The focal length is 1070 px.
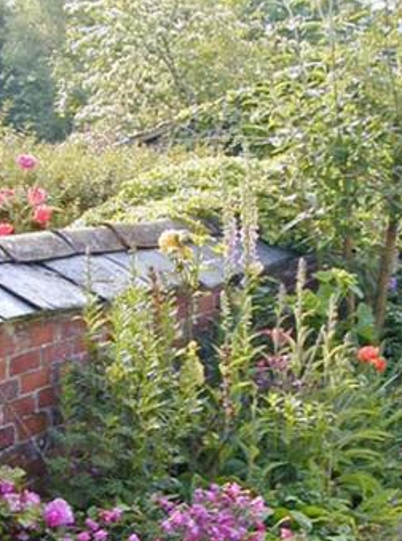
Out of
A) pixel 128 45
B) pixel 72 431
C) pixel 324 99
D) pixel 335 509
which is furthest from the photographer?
pixel 128 45

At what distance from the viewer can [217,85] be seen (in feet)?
44.5

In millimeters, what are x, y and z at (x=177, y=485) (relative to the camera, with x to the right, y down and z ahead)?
(-85, 793, 3898)

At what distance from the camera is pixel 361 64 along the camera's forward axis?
250 inches

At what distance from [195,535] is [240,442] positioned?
88 centimetres

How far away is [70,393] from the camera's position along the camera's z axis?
364 centimetres

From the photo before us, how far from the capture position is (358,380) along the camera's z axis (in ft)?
17.6

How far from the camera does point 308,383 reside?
16.1 feet

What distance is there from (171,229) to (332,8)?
1955mm

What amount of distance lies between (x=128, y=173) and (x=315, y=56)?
237 cm

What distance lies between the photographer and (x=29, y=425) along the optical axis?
12.3 ft

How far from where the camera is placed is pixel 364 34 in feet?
21.2

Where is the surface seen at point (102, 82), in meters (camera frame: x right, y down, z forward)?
(-1.35, -2.57, 15.04)

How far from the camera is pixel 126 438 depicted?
12.0ft

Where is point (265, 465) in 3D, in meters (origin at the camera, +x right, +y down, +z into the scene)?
(0.27, 0.81, 4.39)

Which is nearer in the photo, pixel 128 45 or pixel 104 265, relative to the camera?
pixel 104 265

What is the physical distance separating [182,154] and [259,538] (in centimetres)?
570

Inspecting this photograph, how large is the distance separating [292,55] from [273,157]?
41.4 inches

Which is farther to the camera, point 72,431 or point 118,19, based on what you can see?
point 118,19

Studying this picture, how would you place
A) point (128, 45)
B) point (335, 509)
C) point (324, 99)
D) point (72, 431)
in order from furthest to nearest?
point (128, 45) → point (324, 99) → point (335, 509) → point (72, 431)

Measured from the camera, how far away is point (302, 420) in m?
4.58

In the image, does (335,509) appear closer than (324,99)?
Yes

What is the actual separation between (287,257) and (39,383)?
314 cm
